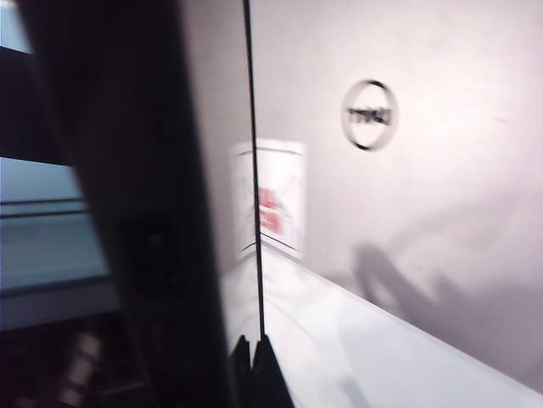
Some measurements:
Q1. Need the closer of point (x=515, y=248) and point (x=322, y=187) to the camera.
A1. point (x=515, y=248)

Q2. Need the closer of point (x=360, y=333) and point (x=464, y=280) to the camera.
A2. point (x=464, y=280)

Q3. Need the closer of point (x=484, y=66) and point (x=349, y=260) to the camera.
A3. point (x=484, y=66)

